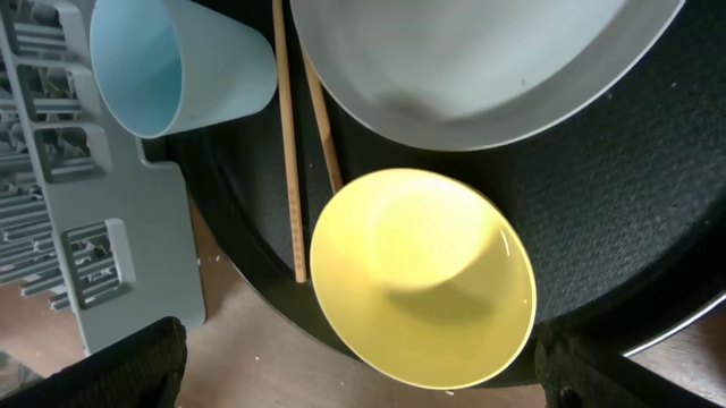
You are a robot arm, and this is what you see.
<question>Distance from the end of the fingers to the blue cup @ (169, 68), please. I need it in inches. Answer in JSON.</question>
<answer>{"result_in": 8.4}</answer>
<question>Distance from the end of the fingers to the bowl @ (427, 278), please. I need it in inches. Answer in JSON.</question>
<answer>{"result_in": 5.6}</answer>
